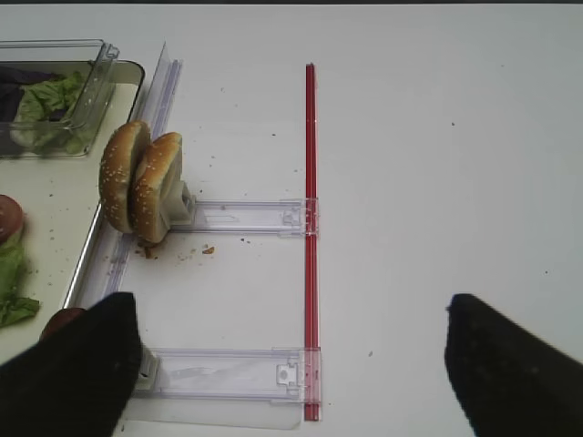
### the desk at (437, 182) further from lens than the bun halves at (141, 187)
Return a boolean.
True

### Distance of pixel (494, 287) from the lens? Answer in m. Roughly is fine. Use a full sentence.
The estimated depth of pixel (494, 287) from the camera is 0.37 m.

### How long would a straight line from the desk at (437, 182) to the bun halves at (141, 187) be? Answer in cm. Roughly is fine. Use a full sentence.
In the real scene, the desk at (437, 182) and the bun halves at (141, 187) are separated by 27 cm, point to point.

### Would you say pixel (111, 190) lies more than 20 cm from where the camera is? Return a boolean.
True

